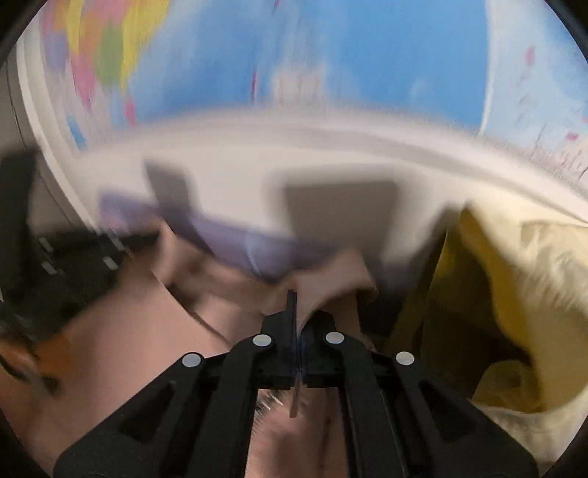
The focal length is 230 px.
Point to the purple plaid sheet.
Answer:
(239,242)

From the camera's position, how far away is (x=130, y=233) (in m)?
0.179

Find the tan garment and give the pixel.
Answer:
[120, 331]

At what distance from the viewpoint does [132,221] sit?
0.866 ft

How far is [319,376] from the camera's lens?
6.4 cm
